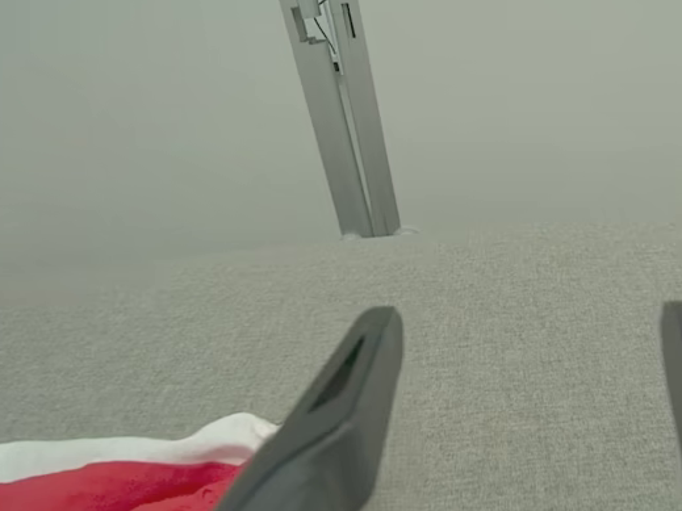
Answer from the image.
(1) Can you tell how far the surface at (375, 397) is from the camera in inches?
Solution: Approximately 3.7 inches
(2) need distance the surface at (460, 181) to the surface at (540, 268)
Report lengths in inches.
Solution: Approximately 15.2 inches
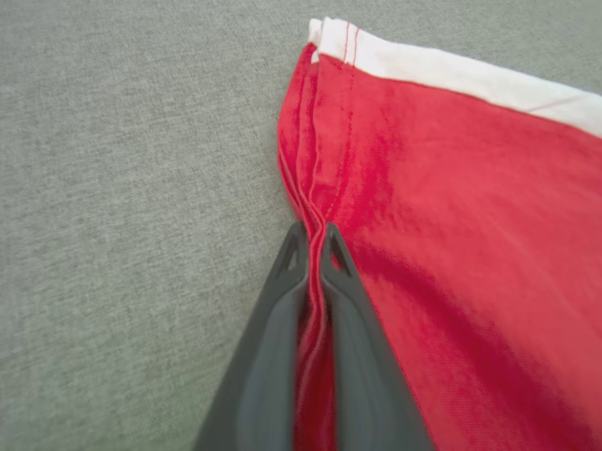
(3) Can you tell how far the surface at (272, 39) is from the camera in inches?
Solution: Approximately 5.8 inches
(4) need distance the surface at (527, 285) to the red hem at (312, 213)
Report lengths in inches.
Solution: Approximately 2.9 inches
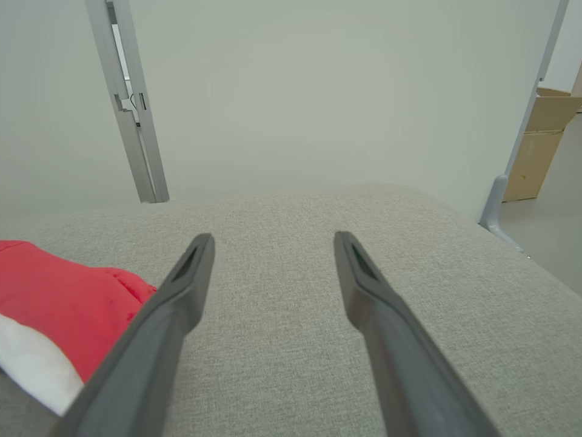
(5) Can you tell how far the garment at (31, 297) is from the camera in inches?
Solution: Approximately 7.6 inches
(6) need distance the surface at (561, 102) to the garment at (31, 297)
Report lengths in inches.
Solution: Approximately 61.1 inches
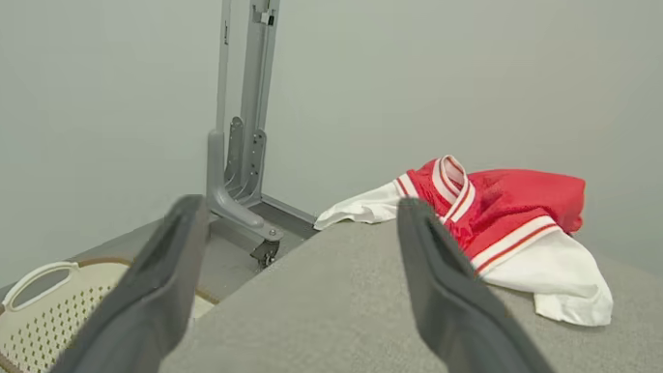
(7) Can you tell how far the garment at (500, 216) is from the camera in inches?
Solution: Approximately 18.1 inches
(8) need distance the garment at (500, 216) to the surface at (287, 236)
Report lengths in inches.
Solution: Approximately 27.6 inches
